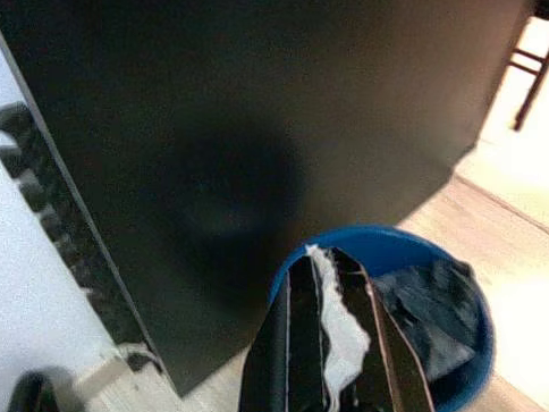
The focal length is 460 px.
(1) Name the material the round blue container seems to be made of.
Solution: Plastic
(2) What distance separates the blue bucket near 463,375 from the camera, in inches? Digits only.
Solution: 24
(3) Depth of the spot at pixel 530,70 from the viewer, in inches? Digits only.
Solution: 43
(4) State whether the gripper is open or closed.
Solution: Closed, or nearly so
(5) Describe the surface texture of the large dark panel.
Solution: The panel looks smooth and plain, with a slight sheen and a blurry dark patch near its middle.
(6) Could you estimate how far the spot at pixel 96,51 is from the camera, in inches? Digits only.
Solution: 12
